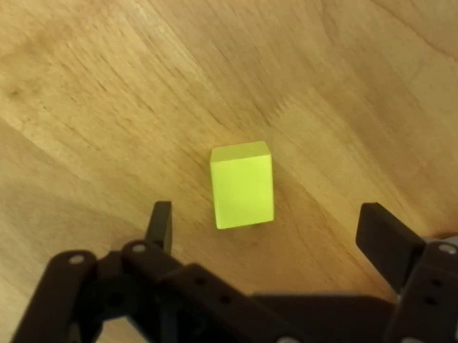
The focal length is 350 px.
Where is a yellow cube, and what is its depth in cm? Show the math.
Position in the image: (240, 162)
Endpoints: (212, 187), (272, 182)
Size in pixels = sqrt((272 - 212)**2 + (187 - 182)**2) = 60 px
Real size ~ 2.8 cm
Depth = focal length * real size / size in pixels = 350 * 2.8 / 60 = 16.3 cm
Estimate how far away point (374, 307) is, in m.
0.09
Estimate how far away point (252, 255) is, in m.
0.21
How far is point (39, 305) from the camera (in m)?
0.09
